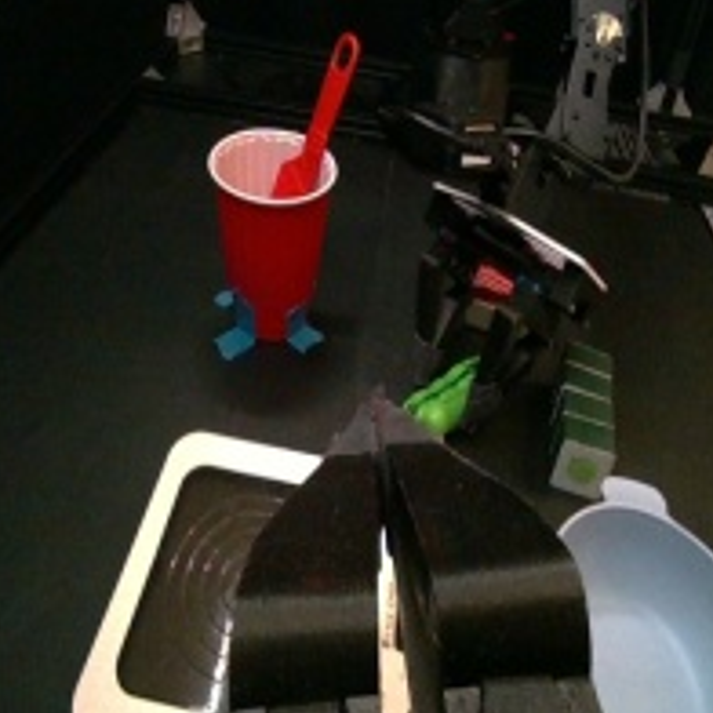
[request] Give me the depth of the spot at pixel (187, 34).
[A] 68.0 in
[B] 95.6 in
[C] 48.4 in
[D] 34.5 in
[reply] D
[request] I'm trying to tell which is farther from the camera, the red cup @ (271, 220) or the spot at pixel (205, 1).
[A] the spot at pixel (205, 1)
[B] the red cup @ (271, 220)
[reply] A
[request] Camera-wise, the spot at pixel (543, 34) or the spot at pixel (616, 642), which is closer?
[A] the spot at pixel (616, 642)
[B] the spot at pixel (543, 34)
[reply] A
